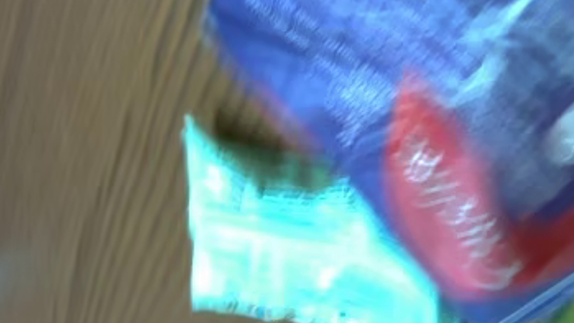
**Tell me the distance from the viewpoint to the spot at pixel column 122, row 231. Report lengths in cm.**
32.5 centimeters

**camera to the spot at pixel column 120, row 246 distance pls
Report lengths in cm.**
33.2 centimeters

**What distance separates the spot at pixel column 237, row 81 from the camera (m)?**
0.233 meters

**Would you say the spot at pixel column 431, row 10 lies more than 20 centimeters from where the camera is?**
nope

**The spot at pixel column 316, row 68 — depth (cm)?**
13.7 centimeters

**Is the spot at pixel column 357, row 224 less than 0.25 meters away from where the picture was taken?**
yep

